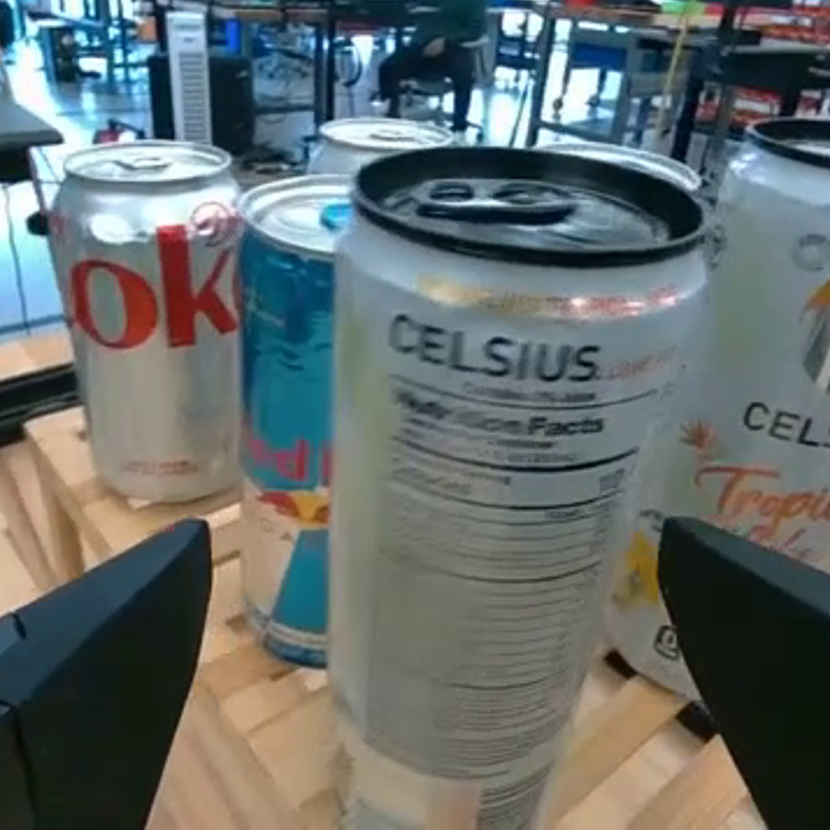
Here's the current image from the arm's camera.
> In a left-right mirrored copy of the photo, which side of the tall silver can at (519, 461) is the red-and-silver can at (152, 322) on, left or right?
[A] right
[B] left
A
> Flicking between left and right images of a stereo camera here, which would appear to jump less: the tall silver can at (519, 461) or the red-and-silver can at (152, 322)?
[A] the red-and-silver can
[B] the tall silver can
A
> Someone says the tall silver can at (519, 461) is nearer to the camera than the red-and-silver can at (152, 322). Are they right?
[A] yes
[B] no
A
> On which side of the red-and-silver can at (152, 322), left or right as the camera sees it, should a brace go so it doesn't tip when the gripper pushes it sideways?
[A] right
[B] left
B
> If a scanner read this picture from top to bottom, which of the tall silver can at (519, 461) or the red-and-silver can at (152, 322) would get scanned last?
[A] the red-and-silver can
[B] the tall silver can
B
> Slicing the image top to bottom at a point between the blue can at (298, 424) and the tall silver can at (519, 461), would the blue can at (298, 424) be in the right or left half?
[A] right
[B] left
B
